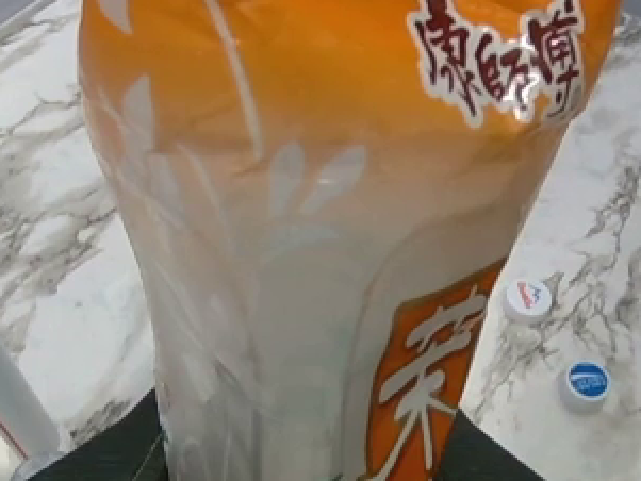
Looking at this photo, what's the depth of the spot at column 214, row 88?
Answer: 6.3 centimeters
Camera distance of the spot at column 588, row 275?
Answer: 59.0 centimeters
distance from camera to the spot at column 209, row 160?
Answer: 6.6 centimeters
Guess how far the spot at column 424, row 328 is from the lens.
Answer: 7.6 centimeters
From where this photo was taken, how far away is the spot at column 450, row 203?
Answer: 6.9 centimeters
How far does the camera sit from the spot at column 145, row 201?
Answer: 7.2 centimeters
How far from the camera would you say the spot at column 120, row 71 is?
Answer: 6.7 centimeters
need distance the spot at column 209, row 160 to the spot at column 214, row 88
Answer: 0.6 centimeters
